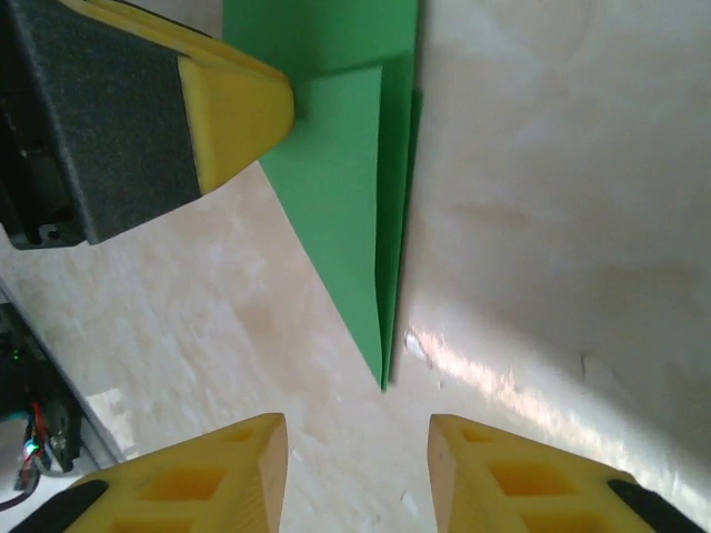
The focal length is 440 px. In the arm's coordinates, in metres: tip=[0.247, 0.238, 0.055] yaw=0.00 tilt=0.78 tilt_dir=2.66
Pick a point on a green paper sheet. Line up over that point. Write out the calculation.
Green paper sheet: pixel (324, 39)
Spot straight below the gripper: (459, 377)
Gap right in the picture ≈ -0.050 m
Gap up in the picture ≈ 0.105 m
Picture right, in the arm's axes = (cos(yaw), sin(yaw)) = (cos(0.00), sin(0.00)) = (1.000, 0.000)
Picture up, in the arm's axes = (-sin(yaw), cos(yaw)) = (0.000, 1.000)
Move = gap right * picture right + gap up * picture up = -0.050 * (1.000, 0.000) + 0.105 * (0.000, 1.000) = (-0.050, 0.105) m
Target = tip + move = (0.247, 0.238) + (-0.050, 0.105) = (0.197, 0.343) m
Length of the move = sqrt((-0.050)^2 + 0.105^2) = 0.116 m
Lined up to begin with (within 0.02 m)? 0.116 >= 0.02, so no
